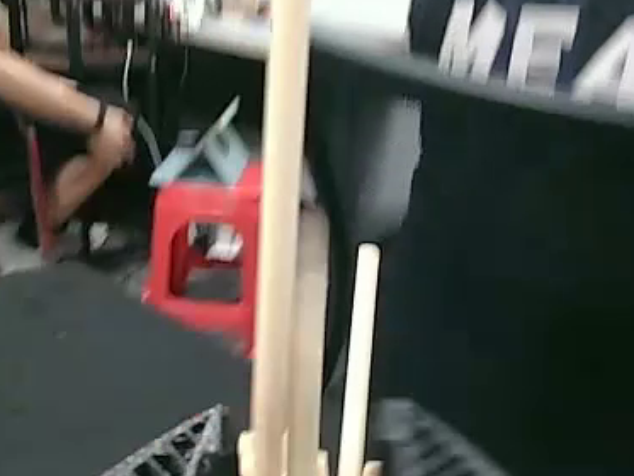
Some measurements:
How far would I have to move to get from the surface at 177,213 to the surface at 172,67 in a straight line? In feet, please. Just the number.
2
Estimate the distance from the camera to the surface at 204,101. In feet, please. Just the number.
7
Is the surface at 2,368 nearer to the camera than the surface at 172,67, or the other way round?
surface at 2,368
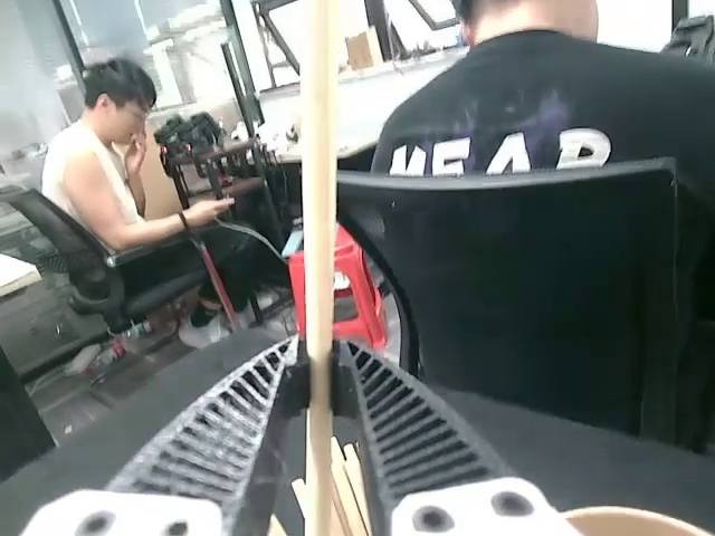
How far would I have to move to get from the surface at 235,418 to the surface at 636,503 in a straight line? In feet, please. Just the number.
1
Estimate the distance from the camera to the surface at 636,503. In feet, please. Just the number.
1
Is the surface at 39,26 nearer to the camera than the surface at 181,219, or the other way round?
surface at 181,219
